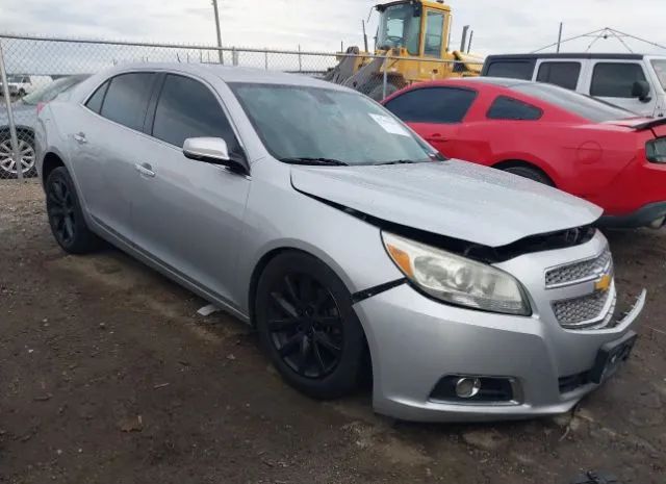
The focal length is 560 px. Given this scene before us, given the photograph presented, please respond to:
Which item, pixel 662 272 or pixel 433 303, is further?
pixel 662 272

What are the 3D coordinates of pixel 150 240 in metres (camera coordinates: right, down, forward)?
(-1.15, -0.01, 3.53)

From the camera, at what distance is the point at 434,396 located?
2.32m

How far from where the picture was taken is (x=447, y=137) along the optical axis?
543 centimetres

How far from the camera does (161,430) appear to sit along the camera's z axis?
2457mm

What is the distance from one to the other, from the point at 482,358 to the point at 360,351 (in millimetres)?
507

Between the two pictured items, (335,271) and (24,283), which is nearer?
(335,271)

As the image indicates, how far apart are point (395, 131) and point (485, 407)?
6.60 feet

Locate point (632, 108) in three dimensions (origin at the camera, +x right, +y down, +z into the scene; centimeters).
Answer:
(410, -183, 771)

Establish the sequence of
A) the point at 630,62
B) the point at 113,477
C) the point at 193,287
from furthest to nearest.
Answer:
the point at 630,62, the point at 193,287, the point at 113,477

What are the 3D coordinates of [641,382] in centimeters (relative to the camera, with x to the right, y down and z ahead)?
(166, 76, 302)

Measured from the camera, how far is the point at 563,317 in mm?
2338

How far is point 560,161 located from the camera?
4633 mm

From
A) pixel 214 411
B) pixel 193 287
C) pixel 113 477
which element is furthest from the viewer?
pixel 193 287

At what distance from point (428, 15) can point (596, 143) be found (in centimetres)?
1052

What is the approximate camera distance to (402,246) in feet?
7.57

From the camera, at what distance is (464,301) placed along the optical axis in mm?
2232

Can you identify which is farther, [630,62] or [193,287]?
[630,62]

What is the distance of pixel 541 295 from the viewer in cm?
226

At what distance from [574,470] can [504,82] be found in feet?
13.8

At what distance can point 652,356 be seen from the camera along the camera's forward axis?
130 inches

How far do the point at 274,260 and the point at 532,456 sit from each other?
1432 mm

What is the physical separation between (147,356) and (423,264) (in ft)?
5.52
